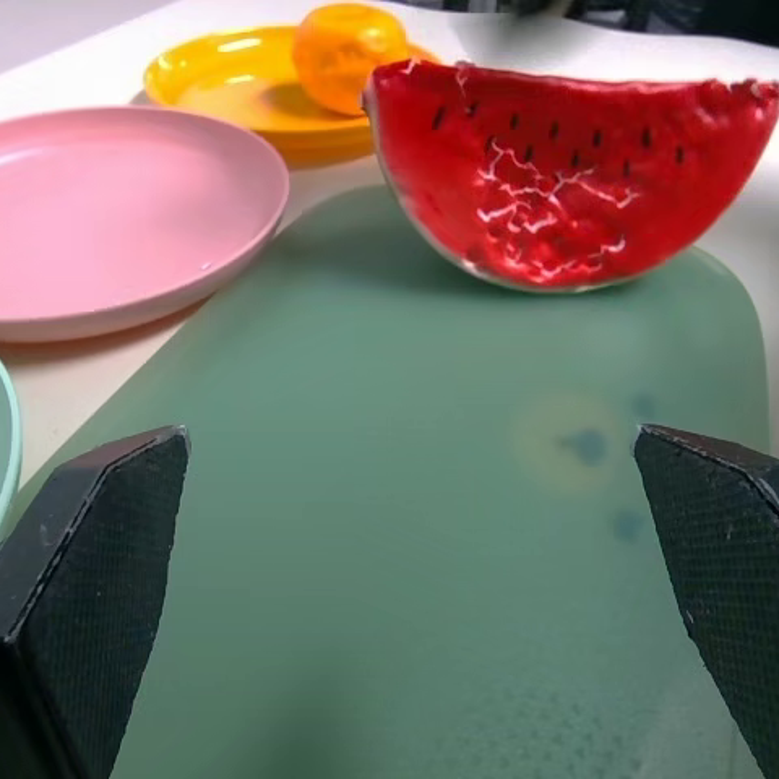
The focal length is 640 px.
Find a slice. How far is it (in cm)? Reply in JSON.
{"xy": [550, 185], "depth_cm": 25.4}
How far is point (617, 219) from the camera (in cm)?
25.3
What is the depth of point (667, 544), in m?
0.092
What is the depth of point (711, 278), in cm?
28.9
